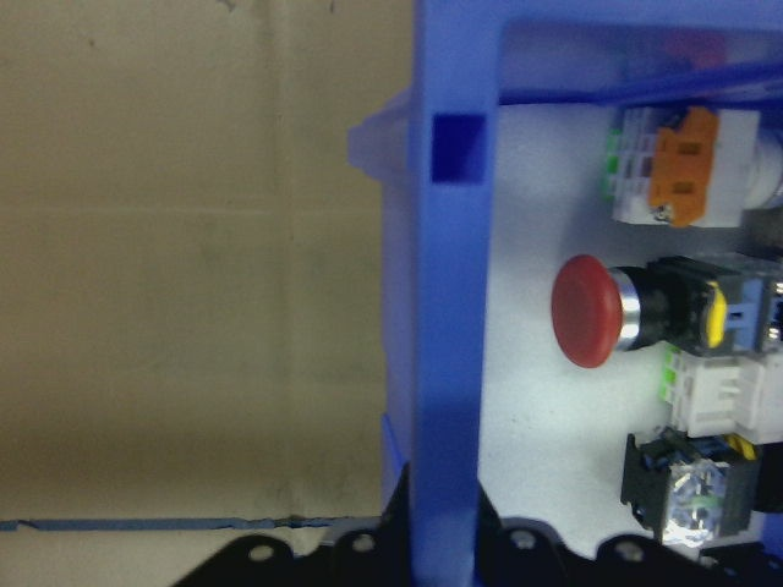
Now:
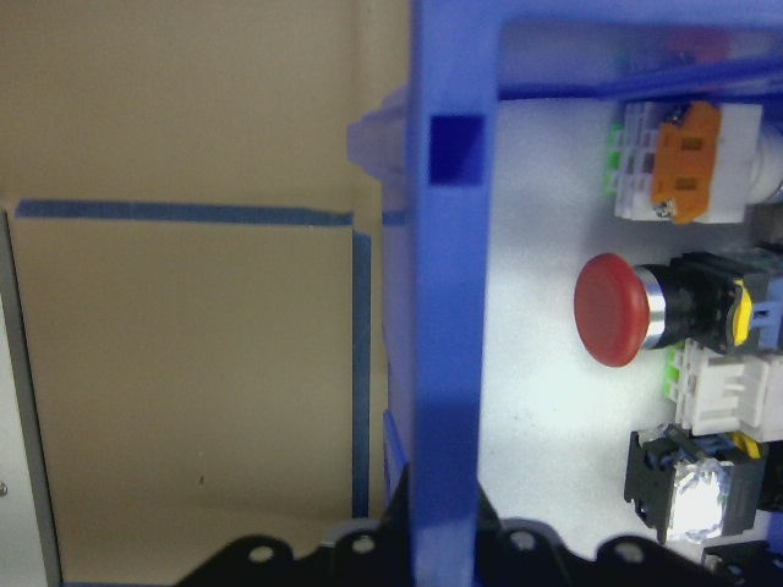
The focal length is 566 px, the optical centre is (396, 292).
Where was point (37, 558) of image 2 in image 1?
out of view
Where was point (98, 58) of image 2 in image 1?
out of view
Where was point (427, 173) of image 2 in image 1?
moved
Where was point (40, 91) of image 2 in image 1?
out of view
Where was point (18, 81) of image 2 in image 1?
out of view
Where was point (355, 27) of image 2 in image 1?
out of view
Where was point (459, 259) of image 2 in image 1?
moved
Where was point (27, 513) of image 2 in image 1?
out of view
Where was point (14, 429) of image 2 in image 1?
out of view
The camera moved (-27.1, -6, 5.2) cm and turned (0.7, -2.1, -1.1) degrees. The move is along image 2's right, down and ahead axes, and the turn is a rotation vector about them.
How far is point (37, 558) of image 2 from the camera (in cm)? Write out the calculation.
Same point in image 1: out of view, so can't triangulate
Depth by eye ≈ 35.8 cm
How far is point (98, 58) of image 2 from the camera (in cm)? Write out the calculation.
Same point in image 1: out of view, so can't triangulate
Depth by eye ≈ 27.7 cm
